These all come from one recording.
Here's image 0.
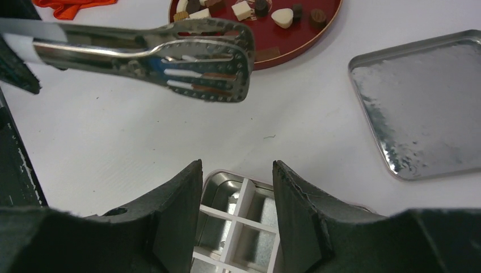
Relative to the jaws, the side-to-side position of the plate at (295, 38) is 9.1 cm right.
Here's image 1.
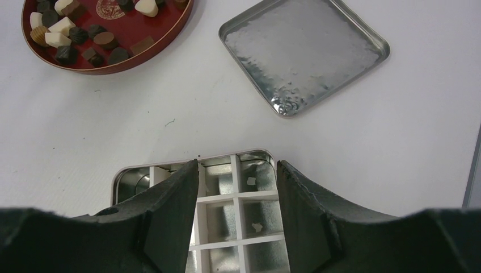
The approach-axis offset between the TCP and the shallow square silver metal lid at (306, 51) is 23.9 cm.
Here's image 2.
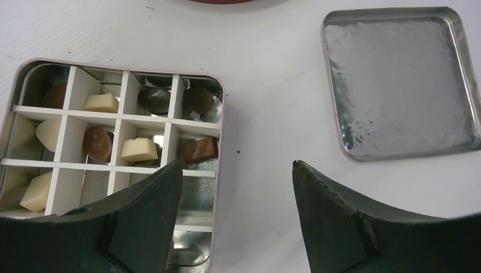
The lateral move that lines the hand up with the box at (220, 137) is 1.5 cm left.
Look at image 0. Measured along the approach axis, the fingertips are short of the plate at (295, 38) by 28.6 cm.
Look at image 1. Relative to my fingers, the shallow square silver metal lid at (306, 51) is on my right.
